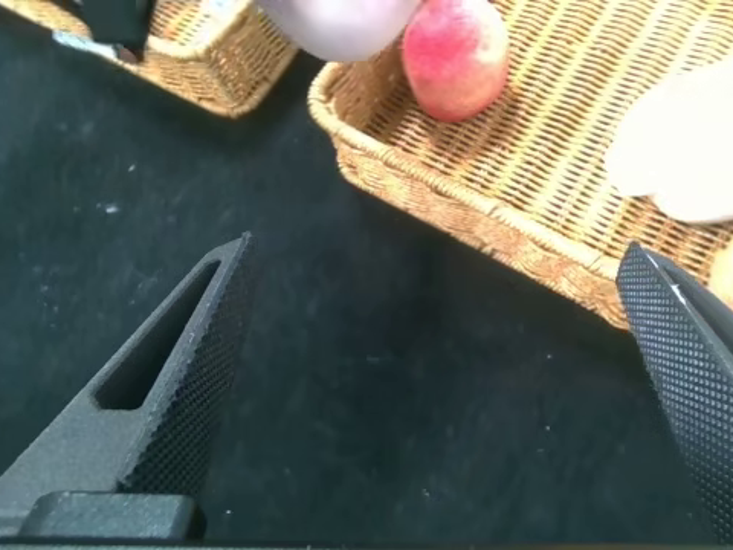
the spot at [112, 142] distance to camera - 40.4 cm
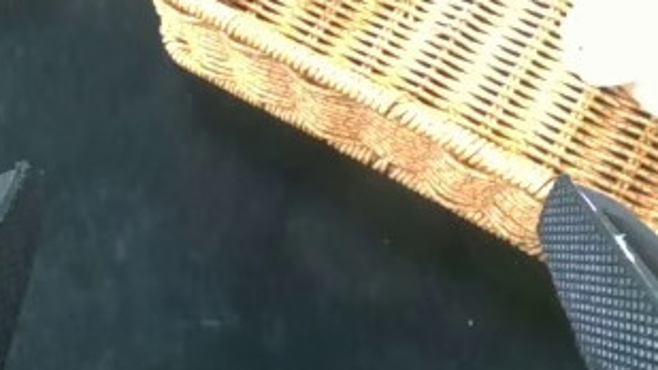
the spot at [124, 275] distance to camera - 29.3 cm
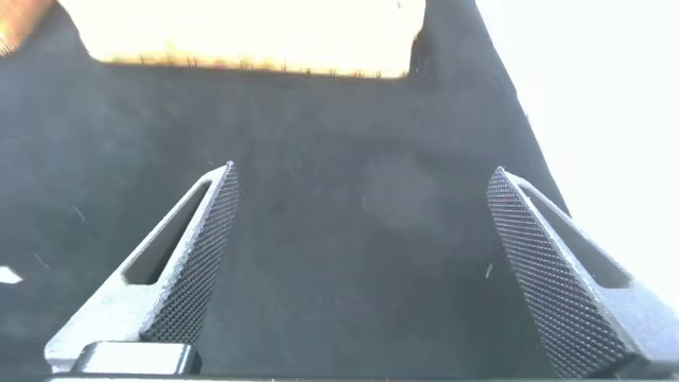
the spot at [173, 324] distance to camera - 8.0 cm
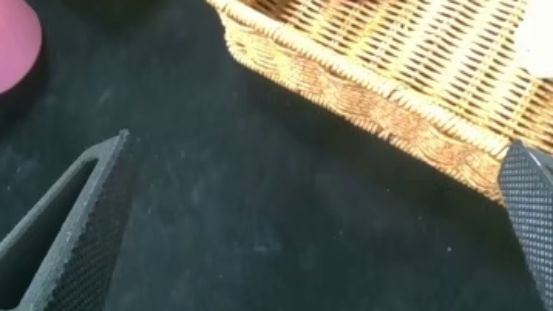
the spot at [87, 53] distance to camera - 35.7 cm
